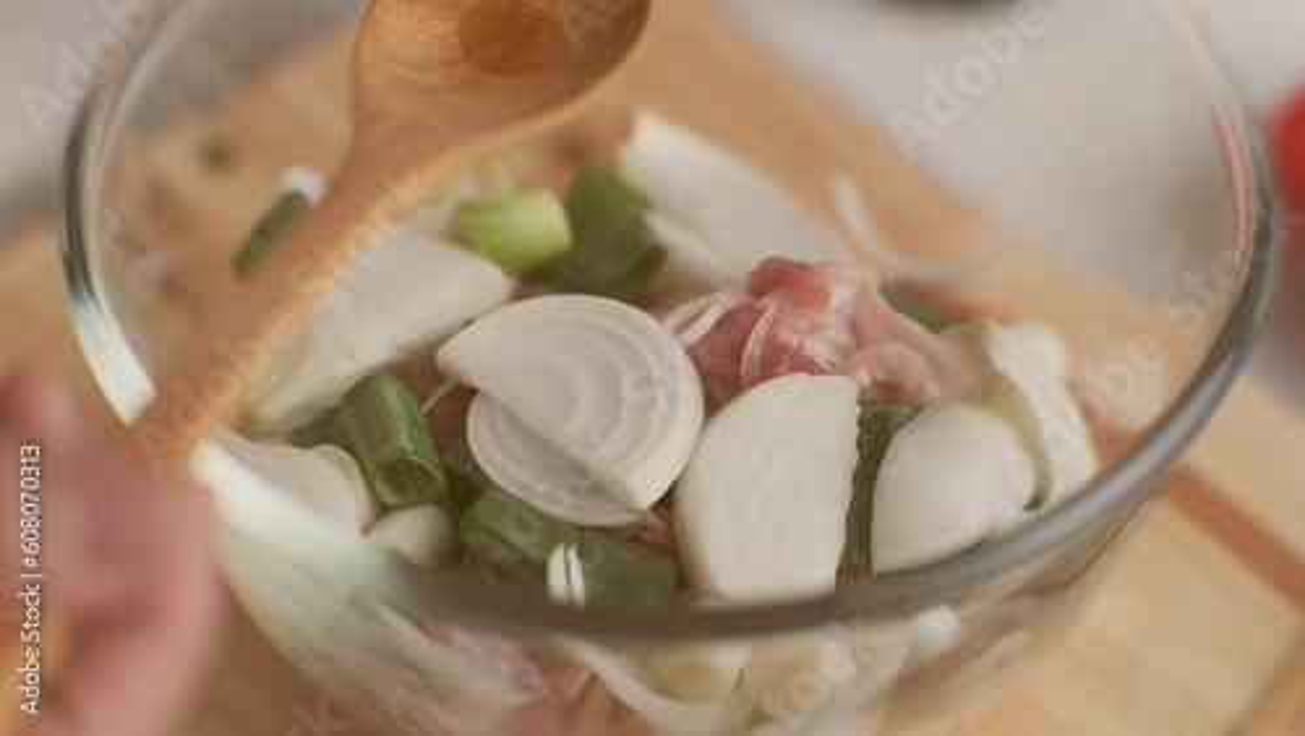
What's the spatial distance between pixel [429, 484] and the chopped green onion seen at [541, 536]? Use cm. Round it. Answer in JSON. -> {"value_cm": 3}
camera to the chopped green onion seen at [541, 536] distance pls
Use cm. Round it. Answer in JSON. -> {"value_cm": 49}
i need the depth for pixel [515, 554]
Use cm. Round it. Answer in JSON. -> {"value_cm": 48}
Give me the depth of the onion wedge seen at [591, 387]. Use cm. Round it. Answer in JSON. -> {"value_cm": 51}
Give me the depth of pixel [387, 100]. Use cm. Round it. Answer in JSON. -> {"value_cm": 51}
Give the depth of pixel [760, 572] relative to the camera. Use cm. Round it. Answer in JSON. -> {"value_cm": 47}
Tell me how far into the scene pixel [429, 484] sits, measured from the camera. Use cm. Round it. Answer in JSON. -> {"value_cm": 51}
